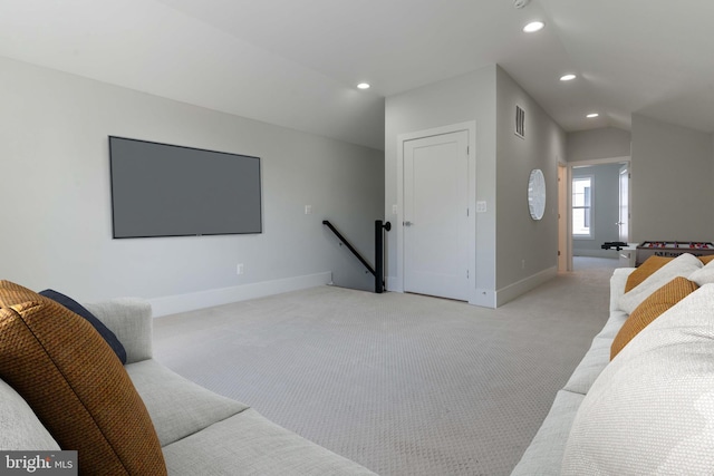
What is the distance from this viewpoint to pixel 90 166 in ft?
11.0

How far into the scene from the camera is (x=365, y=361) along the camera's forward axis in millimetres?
2457

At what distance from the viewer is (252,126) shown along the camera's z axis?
4.66m

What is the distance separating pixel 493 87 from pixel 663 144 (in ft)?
8.99

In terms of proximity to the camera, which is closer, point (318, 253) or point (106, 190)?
point (106, 190)

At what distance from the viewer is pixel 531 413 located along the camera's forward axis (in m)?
1.78

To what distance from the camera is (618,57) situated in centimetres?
342

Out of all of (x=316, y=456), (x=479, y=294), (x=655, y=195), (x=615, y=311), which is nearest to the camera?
(x=316, y=456)

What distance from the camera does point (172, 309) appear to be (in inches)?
152

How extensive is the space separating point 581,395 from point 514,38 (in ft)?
10.6

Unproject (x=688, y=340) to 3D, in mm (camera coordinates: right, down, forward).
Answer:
(542, 168, 598)

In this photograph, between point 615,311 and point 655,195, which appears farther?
point 655,195

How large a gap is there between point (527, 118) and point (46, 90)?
5132 millimetres

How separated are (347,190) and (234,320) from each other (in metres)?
3.12

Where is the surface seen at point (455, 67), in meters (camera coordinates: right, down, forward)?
(1.05, -1.81, 3.88)

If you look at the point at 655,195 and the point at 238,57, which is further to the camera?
the point at 655,195

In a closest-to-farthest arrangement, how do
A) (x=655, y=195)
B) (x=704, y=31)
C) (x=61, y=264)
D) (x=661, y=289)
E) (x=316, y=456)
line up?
(x=316, y=456) → (x=661, y=289) → (x=704, y=31) → (x=61, y=264) → (x=655, y=195)

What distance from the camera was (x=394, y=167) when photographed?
15.4 feet

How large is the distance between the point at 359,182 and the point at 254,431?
5503 millimetres

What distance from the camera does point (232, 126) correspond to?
4449mm

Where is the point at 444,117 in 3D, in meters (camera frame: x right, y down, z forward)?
(1.01, -1.39, 4.23)

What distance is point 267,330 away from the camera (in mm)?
3188

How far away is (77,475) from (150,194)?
12.0ft
